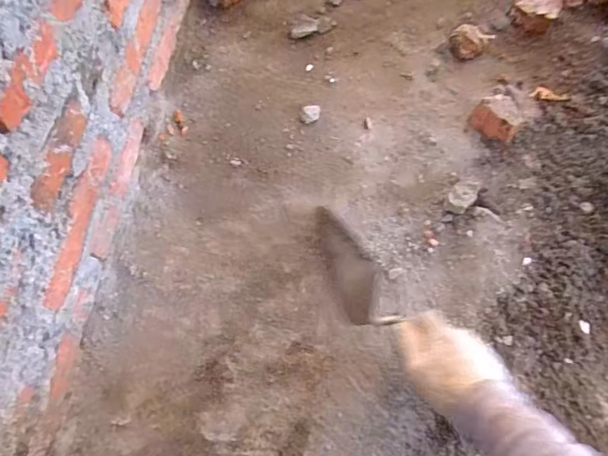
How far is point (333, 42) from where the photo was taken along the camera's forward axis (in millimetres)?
743

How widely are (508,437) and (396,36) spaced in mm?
578

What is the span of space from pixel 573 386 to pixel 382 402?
23.0cm

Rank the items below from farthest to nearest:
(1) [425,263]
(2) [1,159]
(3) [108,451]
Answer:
(1) [425,263], (3) [108,451], (2) [1,159]

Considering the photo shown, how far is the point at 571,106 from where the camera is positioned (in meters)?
0.707

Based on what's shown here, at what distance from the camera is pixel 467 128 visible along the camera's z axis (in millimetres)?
695

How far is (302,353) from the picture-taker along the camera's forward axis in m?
0.600

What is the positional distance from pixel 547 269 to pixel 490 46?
344mm

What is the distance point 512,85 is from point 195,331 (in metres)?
0.566

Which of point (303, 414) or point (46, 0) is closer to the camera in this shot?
point (46, 0)

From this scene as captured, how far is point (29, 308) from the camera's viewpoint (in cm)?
44.8

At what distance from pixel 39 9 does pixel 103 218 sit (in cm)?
23.9

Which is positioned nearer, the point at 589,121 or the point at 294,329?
the point at 294,329

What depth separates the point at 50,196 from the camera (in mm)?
456

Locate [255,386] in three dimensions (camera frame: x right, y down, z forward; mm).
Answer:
(-58, 189, 586)

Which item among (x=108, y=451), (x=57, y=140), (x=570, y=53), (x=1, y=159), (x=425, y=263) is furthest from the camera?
(x=570, y=53)

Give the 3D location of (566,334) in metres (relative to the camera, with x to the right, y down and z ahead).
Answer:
(0.320, 0.130, 0.597)

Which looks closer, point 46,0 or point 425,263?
point 46,0

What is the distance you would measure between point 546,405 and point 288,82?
0.545 metres

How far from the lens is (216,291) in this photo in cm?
62.4

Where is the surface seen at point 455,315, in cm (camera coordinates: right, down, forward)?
(18.7, 10.9, 60.8)

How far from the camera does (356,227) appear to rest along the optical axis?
65.1cm

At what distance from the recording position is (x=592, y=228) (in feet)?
2.070
